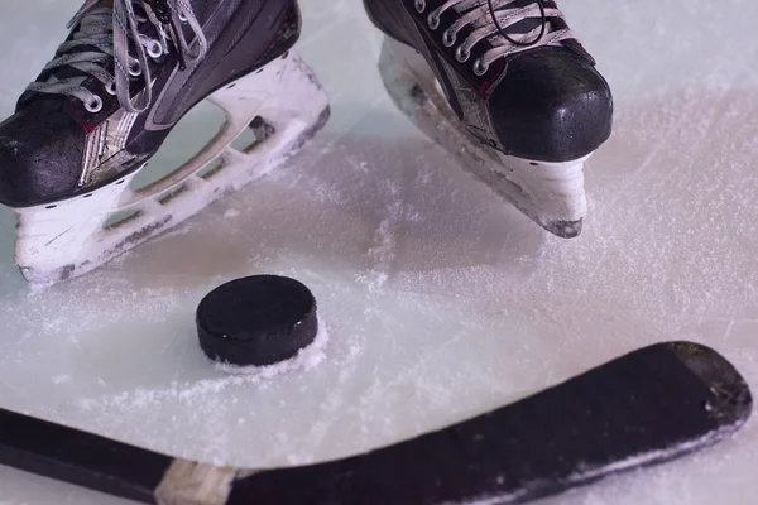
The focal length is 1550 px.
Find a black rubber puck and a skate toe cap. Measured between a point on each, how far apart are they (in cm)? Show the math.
Black rubber puck: at (257, 321), depth ≈ 100.0 cm
Skate toe cap: at (551, 106), depth ≈ 102.9 cm
Gap in the image plane ≈ 23.9 cm
Depth gap = 102.9 − 100.0 = 2.9 cm
Straight-line distance = √(gap in the image plane² + depth gap²) = √(23.9² + 2.9²) = 24.1 cm
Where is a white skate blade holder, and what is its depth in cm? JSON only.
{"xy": [182, 188], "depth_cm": 118.2}
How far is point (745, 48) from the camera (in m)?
1.37
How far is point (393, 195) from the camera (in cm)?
118.7
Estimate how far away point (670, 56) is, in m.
1.37
